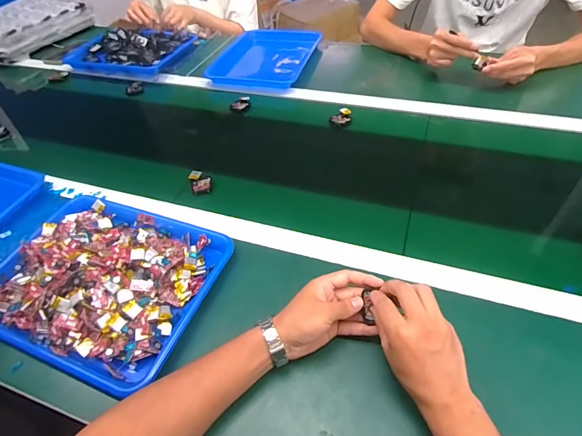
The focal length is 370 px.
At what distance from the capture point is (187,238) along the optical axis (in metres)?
0.572

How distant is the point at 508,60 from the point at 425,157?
17.51 inches

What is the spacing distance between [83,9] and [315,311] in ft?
4.303

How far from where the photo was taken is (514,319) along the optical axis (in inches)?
18.20

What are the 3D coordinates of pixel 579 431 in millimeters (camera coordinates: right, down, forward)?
(296, 219, 377)

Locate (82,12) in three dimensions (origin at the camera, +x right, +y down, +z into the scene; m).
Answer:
(-0.676, -0.668, 1.187)

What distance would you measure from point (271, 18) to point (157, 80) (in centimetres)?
172.7

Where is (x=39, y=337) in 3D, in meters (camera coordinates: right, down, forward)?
(-0.326, 0.155, 0.479)

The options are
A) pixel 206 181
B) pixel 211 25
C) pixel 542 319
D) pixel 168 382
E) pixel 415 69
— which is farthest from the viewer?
pixel 211 25

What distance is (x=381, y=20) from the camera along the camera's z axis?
0.960 metres

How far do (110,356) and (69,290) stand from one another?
0.117 meters

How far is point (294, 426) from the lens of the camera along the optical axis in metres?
0.405

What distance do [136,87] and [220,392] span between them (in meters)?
0.813

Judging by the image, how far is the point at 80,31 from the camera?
3.869 ft

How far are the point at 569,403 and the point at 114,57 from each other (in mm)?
1184

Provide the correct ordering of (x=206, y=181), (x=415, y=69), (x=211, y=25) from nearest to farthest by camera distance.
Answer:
1. (x=206, y=181)
2. (x=415, y=69)
3. (x=211, y=25)

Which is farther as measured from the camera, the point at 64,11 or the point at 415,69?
the point at 64,11

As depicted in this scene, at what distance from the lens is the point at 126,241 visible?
0.553 metres

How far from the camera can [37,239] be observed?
57.5 cm

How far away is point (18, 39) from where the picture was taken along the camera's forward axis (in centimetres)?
104.6

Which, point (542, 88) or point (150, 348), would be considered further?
point (542, 88)

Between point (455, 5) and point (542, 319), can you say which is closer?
point (542, 319)

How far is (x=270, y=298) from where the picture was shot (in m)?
0.527
